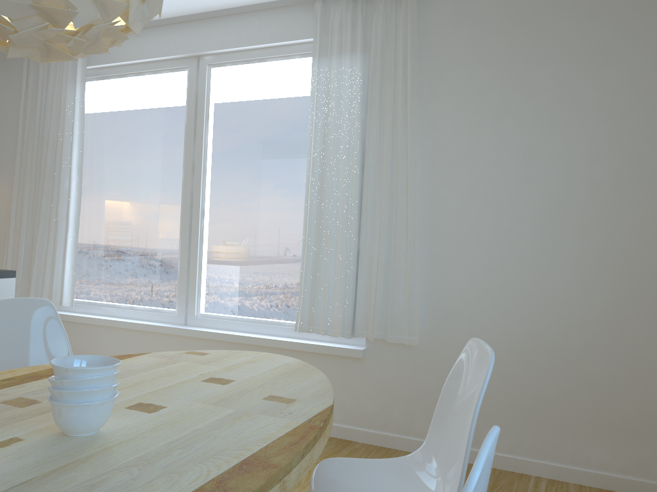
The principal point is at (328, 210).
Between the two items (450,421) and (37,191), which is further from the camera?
(37,191)

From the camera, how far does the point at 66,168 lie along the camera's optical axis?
4.37 metres

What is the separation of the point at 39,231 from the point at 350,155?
260cm

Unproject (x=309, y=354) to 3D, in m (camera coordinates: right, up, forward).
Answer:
(-0.12, -0.89, 3.50)

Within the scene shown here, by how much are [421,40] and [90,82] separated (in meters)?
2.73

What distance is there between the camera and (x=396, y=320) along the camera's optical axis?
3.20 meters

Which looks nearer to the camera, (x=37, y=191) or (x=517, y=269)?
(x=517, y=269)

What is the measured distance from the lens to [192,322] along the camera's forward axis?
13.0 feet

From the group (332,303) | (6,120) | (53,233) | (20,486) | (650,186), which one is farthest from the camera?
(6,120)

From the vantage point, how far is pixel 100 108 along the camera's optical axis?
14.7 ft

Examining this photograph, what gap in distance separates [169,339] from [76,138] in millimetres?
1725

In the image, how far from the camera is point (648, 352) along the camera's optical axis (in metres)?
2.76

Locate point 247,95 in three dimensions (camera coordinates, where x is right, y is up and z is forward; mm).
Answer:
(-555, 790, 3914)

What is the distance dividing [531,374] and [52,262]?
346 cm

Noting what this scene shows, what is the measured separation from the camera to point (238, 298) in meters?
3.85

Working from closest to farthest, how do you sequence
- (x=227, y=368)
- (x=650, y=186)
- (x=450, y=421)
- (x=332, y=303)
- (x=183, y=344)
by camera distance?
(x=450, y=421)
(x=227, y=368)
(x=650, y=186)
(x=332, y=303)
(x=183, y=344)

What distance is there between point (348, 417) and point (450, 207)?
1380 millimetres

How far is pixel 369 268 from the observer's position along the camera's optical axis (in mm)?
3294

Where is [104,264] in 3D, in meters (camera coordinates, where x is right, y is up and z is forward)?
(-1.72, -0.42, 4.36)

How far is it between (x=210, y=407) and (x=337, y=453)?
6.14 feet

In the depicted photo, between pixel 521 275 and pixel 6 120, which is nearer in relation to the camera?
pixel 521 275

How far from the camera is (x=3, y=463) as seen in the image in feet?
3.62

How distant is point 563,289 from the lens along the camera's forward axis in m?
2.94
